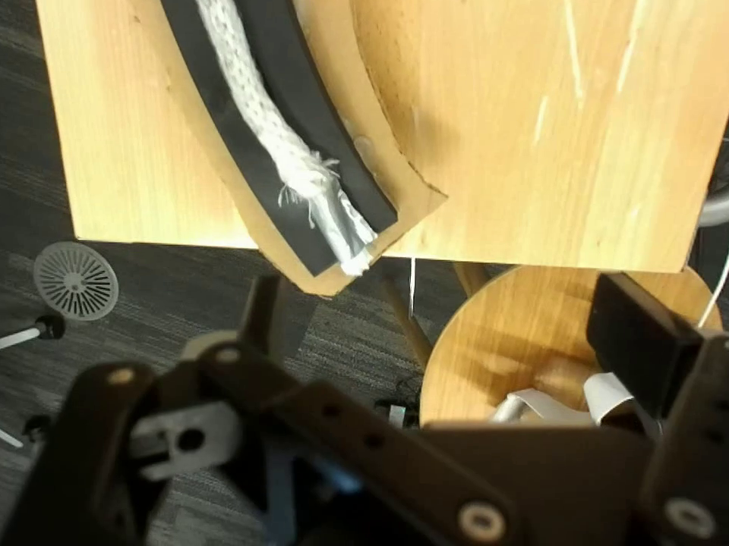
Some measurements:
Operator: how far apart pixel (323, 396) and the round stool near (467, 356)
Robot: 19.7 inches
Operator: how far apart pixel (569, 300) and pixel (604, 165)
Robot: 7.3 inches
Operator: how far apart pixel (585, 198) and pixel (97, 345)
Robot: 56.8 inches
